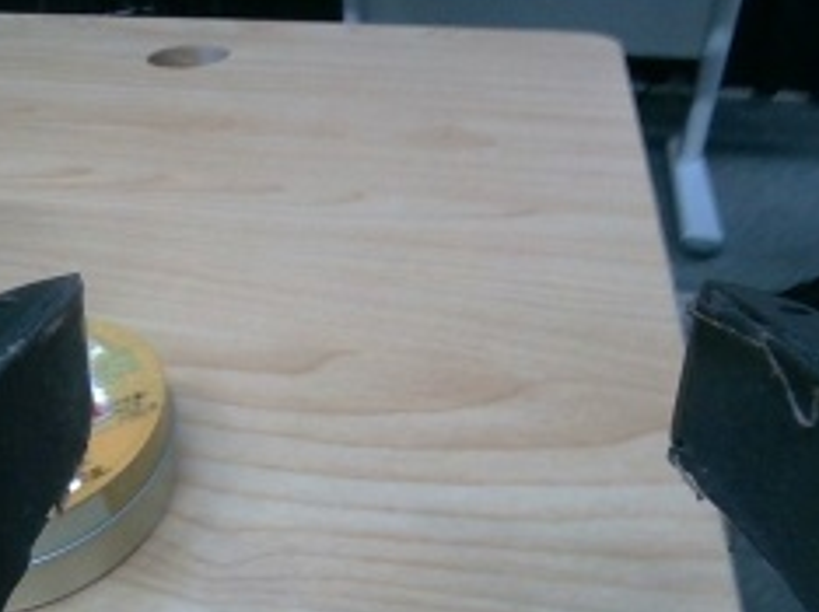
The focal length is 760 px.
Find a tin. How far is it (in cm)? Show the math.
Location: (106, 459)
Endpoints: (80, 588), (148, 345)
Apparent size = sqrt((148 - 80)**2 + (588 - 345)**2) = 252 px
Real size ~ 5.4 cm
Depth = focal length * real size / apparent size = 760 * 5.4 / 252 = 16.3 cm
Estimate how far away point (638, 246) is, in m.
0.26
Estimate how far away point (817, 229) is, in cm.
140.7
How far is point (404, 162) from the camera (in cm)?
32.4
